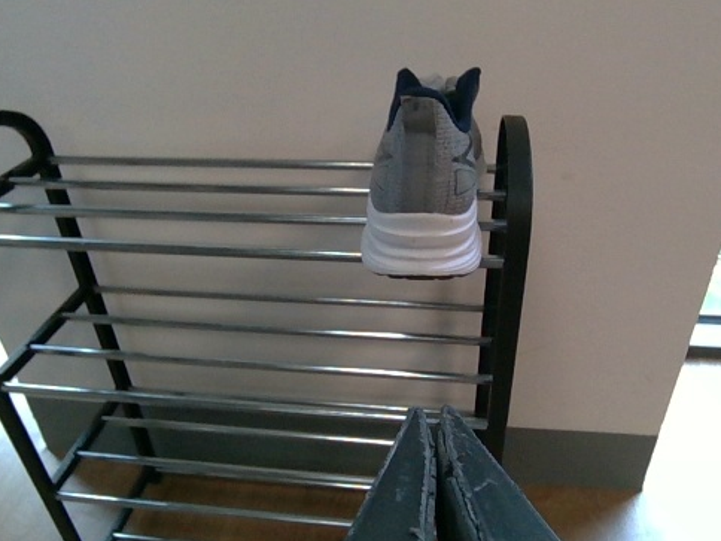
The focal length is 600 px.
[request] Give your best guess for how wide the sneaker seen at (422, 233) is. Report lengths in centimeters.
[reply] 7.2cm
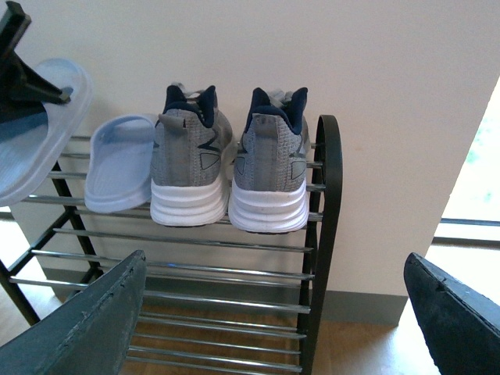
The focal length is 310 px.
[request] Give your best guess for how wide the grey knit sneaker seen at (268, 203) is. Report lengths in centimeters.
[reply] 6.7cm
